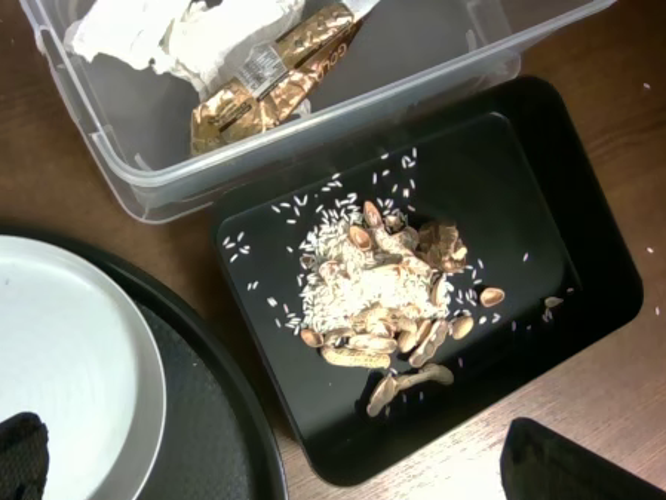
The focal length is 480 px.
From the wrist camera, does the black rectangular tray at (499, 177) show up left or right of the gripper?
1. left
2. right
2
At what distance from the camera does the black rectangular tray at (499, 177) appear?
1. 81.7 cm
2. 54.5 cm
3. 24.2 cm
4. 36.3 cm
4
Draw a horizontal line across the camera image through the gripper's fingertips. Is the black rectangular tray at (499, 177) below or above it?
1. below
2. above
2
